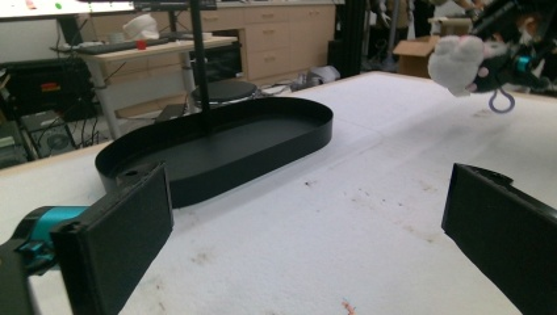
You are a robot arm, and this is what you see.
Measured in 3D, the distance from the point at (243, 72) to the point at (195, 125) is 268 cm.
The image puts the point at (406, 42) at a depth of 216 cm.
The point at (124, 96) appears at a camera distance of 171 cm.
